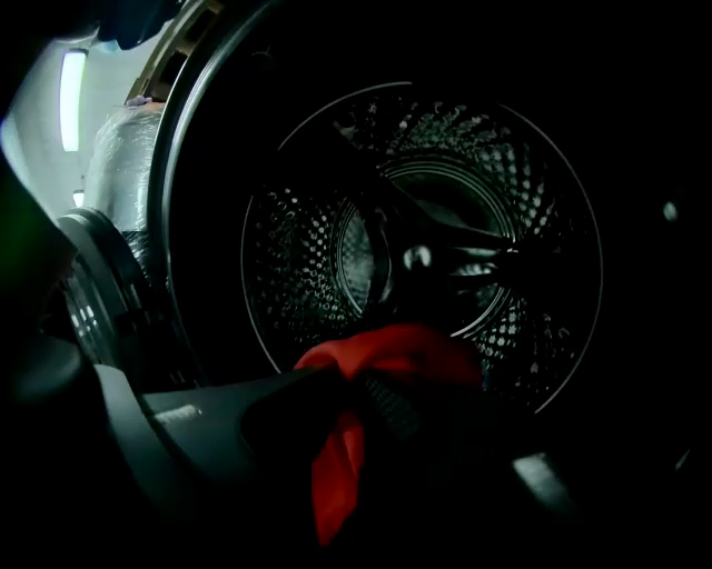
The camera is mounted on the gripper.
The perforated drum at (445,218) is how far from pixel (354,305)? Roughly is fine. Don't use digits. Thirty-six centimetres.
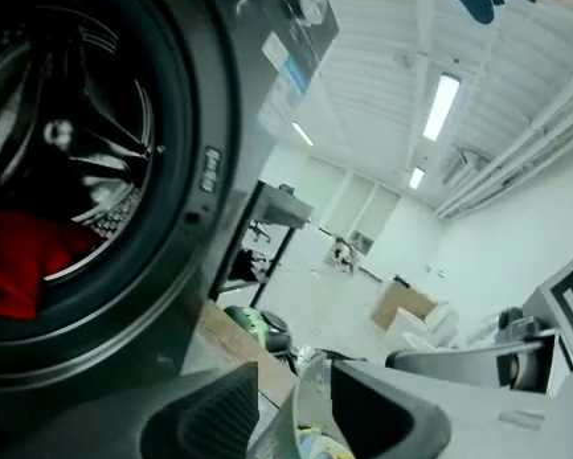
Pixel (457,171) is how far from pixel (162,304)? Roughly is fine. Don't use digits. Three hundred ninety-five centimetres.
